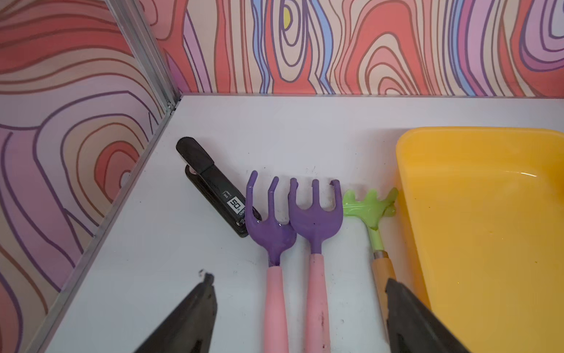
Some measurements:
[request] How far does the purple rake at (x=274, y=235) lie from the point of view of this shot?
A: 0.299 metres B: 0.197 metres C: 0.687 metres D: 0.453 metres
[reply] A: 0.299 metres
[request] Please identify which of the spot at (x=252, y=3) and the box at (x=514, y=231) is nearest the camera.
A: the spot at (x=252, y=3) B: the box at (x=514, y=231)
[reply] B: the box at (x=514, y=231)
[request] How far away from the viewer does the spot at (x=490, y=23) sit?
A: 0.374 metres B: 0.215 metres
[reply] A: 0.374 metres
[request] Checking: how far is the spot at (x=180, y=294) from my camera right now?
A: 0.298 metres B: 0.167 metres C: 0.532 metres
[reply] A: 0.298 metres
[request] Depth reading at the table at (x=250, y=125)?
A: 0.453 metres B: 1.167 metres C: 0.727 metres D: 0.282 metres
[reply] A: 0.453 metres
[request] What's the camera's distance to the spot at (x=468, y=196)?
A: 0.326 metres B: 0.175 metres
[reply] A: 0.326 metres
[request] Estimate depth: the spot at (x=298, y=280).
A: 0.293 metres B: 0.161 metres
[reply] A: 0.293 metres
[request] How far back from the lens is the spot at (x=426, y=55)?
A: 1.556 metres B: 0.427 metres C: 0.815 metres
[reply] B: 0.427 metres
